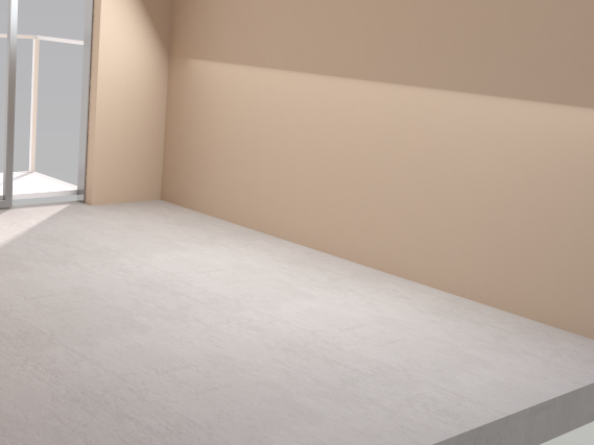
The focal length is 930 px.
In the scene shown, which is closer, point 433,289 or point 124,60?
point 433,289

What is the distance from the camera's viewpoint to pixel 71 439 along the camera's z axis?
281 centimetres

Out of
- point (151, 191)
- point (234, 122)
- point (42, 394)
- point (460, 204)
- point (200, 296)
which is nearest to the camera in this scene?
point (42, 394)

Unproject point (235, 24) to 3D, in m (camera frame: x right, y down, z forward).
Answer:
(-0.39, -1.26, 5.84)

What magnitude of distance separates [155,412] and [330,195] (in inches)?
100

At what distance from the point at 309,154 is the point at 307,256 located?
615 millimetres

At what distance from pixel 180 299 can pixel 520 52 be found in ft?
6.48

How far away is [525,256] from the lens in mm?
4538

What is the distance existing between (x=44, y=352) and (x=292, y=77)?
2.63m

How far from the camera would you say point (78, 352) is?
3.51 meters

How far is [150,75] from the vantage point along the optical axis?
6.27m

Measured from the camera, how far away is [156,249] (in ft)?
16.9

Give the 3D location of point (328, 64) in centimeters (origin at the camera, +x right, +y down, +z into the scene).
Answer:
(18, -91, 532)

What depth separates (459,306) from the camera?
15.2ft

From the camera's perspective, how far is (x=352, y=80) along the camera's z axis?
17.1 feet

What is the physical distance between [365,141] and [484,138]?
0.76 metres

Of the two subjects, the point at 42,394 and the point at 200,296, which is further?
the point at 200,296

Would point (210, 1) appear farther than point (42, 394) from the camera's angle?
Yes

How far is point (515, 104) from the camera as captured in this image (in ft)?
14.8

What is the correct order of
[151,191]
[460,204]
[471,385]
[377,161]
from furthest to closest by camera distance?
[151,191] > [377,161] > [460,204] > [471,385]

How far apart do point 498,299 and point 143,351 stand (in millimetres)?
1911

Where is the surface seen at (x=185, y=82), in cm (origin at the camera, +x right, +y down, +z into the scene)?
(-76, -95, 625)

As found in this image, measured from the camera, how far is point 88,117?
240 inches
